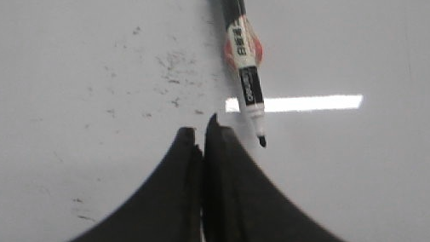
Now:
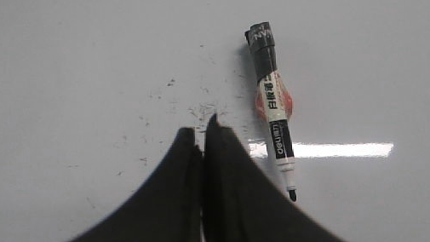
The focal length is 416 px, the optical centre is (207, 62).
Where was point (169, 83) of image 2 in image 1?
[134, 32]
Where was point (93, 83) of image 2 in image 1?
[53, 33]
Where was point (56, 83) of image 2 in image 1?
[13, 34]
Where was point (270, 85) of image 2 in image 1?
[239, 31]
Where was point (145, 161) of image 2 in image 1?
[112, 113]
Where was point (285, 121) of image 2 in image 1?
[255, 67]
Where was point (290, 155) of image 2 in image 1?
[260, 101]
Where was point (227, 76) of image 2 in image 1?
[195, 23]
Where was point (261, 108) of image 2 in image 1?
[230, 55]
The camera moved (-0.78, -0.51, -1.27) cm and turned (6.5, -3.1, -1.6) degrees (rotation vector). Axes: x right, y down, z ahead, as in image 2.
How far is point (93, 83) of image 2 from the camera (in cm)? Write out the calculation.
In image 1: (53, 33)
Lens distortion: small
Corrected for the turn = (53, 33) rotated by (-6.5, 3.1, 1.6) degrees = (79, 76)
Parallax in x = 79 - 93 = -14 px
Pixels from centre = 79 - 207 = -128 px
Depth = (focal length · move right - pixels from centre · move ahead) / parallax = (416 · (-0.78) - (-128) · (-1.27)) / (-14) = (-324.48 - 162.56) / (-14) = -487.04 / (-14) = 34.8 cm
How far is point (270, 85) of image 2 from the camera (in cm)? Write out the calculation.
In image 1: (239, 31)
Lens distortion: small
Corrected for the turn = (239, 31) rotated by (-6.5, 3.1, 1.6) degrees = (262, 79)
Parallax in x = 262 - 270 = -8 px, too small to triangulate
Depth by eye ≈ 32.2 cm
